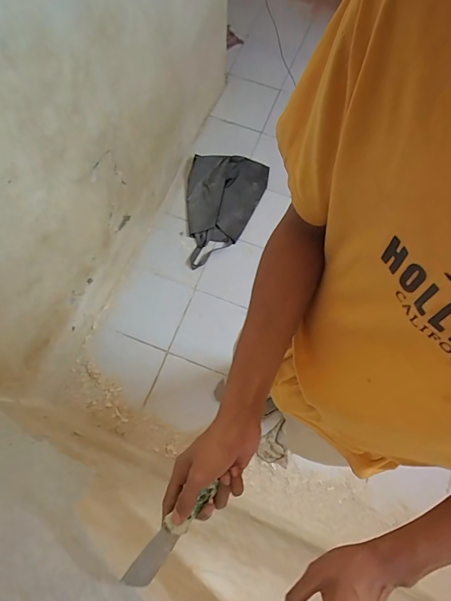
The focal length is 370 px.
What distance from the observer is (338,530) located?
1.336m

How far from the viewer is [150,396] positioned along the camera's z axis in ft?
4.795

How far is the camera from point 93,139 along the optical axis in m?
1.074

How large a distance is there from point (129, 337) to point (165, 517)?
117.6 cm

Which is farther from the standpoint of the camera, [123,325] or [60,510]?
[123,325]

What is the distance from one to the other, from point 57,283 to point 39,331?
0.543 ft

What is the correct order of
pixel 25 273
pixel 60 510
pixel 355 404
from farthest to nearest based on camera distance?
1. pixel 25 273
2. pixel 60 510
3. pixel 355 404

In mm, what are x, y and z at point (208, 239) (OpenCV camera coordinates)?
(-78, -279, 1669)

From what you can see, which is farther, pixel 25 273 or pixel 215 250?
pixel 215 250

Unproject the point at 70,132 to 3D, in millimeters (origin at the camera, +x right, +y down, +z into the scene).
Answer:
(-412, -447, 973)

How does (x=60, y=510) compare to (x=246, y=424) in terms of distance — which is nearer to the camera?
(x=246, y=424)

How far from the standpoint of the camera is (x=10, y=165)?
810 mm

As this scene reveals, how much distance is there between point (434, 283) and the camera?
263mm

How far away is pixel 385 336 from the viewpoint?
1.124ft

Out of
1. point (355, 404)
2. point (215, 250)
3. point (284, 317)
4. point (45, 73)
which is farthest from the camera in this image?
point (215, 250)

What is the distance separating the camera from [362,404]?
1.265 feet

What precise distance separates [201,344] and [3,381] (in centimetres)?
72.1

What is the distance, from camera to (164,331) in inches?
62.93

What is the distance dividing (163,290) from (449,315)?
4.575 ft

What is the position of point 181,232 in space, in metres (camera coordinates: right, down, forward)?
(-0.205, -0.313, 1.691)

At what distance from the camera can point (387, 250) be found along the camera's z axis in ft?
0.971

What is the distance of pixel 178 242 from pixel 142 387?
2.142 feet

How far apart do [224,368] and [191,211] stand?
74.7 centimetres
